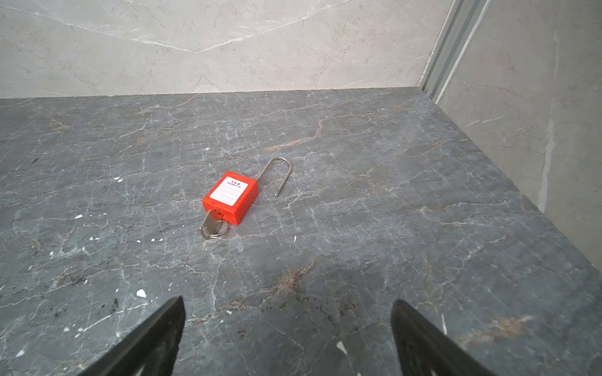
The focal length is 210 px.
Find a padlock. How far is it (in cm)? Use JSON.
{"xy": [229, 200], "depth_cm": 20.9}
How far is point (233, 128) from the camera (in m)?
0.324
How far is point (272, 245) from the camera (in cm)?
20.1
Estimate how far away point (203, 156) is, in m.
0.283
